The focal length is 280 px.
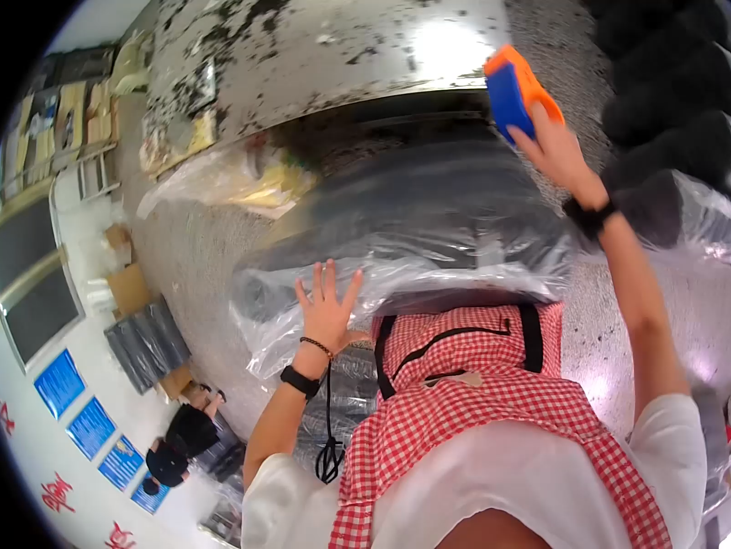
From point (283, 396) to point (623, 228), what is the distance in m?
0.506

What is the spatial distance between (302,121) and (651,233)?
4.685 feet

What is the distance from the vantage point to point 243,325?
59.9 cm

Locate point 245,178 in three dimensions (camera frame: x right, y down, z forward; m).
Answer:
(-0.428, -0.332, 0.879)

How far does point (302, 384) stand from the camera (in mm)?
392

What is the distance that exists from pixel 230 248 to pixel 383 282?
1586mm

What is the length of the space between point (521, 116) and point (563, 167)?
0.276ft

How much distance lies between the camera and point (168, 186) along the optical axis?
62.6cm

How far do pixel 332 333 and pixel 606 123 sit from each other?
134.7 cm

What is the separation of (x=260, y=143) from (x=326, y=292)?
67.9 centimetres

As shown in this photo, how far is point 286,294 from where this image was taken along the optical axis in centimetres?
52.1

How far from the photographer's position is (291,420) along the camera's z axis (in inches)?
13.92

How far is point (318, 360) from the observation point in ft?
1.339

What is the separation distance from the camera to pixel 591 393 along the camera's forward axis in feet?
4.403

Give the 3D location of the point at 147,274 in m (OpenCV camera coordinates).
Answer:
(-2.361, -0.026, 2.333)

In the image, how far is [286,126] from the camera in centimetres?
124.9

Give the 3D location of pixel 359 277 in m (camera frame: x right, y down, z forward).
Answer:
(-0.010, 0.005, 0.466)

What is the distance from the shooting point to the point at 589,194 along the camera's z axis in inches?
9.52

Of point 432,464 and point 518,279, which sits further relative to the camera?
point 518,279
